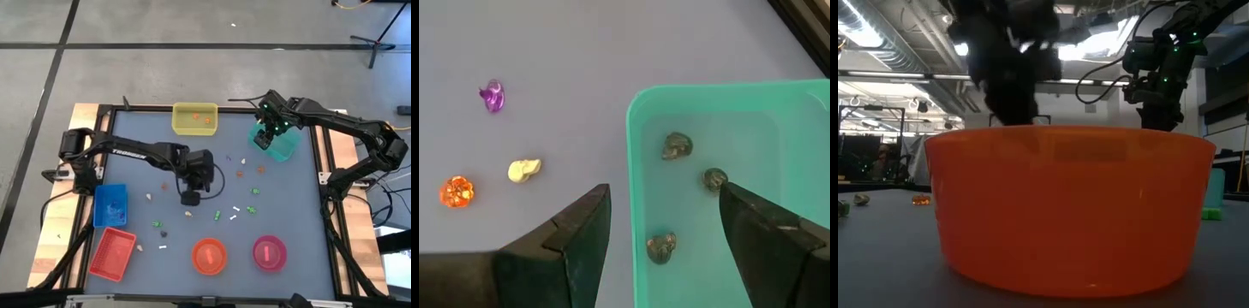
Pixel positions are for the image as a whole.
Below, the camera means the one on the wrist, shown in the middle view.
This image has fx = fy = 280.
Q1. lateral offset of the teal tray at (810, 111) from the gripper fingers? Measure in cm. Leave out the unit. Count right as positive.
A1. 10.6

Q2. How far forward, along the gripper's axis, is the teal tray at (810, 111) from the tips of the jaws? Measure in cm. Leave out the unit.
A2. 9.0

